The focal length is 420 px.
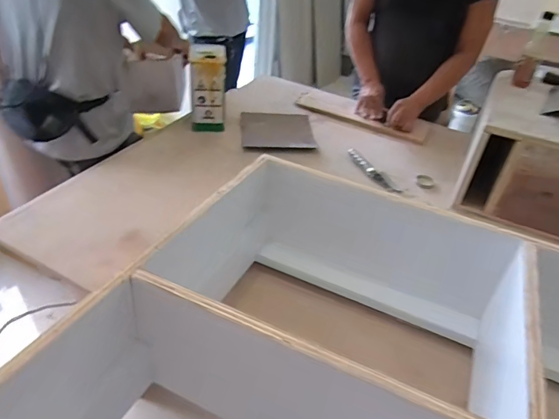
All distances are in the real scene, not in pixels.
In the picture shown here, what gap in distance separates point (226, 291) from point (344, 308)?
0.827ft

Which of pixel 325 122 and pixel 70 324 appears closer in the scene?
pixel 70 324

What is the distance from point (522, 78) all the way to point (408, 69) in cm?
40.8

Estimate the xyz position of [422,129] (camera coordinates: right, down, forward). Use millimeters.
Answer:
(513, -288, 1519)

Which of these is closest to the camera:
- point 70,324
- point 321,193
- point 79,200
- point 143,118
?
point 70,324

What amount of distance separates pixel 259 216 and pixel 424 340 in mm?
399

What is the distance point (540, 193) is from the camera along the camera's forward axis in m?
1.019

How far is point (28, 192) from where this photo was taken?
1.406 m

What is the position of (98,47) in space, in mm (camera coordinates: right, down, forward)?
(-463, -417, 1087)

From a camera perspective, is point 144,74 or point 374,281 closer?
point 374,281

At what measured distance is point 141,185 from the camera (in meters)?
1.154

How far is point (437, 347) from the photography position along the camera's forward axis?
2.581 feet

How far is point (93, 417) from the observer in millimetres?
517

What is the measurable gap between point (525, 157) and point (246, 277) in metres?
0.712

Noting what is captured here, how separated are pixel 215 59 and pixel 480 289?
936mm

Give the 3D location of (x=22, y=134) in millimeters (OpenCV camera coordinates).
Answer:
(-751, -220, 1239)

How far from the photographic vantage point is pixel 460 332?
2.588ft

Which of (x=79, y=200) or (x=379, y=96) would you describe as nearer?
(x=79, y=200)

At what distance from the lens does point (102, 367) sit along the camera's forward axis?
0.513 meters

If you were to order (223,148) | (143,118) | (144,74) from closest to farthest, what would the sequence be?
(223,148)
(144,74)
(143,118)

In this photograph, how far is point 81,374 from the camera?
0.485 m

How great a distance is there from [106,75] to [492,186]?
1.089 meters

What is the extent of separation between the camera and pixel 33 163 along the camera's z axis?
134.1cm
